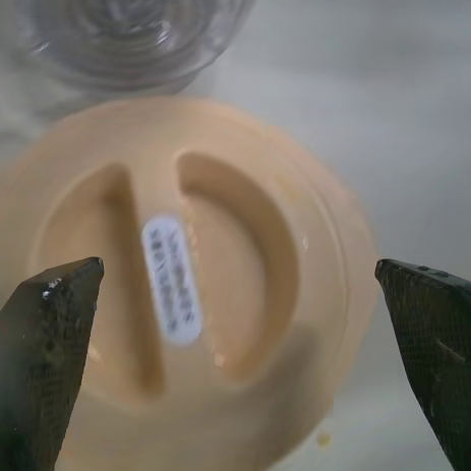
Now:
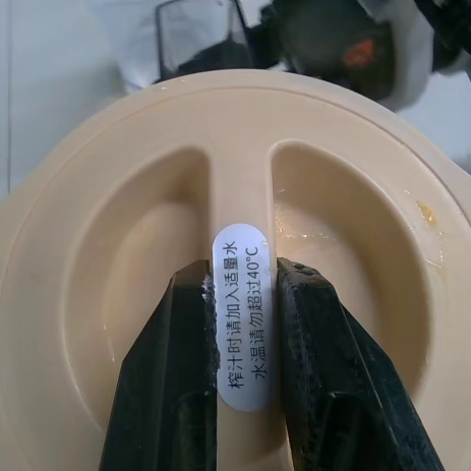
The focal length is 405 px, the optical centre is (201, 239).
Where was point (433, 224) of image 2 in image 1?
moved
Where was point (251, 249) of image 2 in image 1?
moved
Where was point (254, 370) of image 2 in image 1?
moved
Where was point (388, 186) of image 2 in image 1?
moved
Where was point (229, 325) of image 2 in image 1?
moved
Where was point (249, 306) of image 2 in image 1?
moved
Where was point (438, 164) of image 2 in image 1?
moved
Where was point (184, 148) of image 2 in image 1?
moved
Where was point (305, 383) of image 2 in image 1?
on the gripper
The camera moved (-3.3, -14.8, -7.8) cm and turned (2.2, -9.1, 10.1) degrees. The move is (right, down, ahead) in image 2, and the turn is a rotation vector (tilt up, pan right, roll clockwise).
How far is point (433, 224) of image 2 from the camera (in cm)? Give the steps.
In image 1: it moved, so can't triangulate
Depth by eye: about 9.9 cm
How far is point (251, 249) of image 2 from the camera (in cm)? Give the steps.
In image 1: it moved, so can't triangulate
Depth by eye: about 9.2 cm
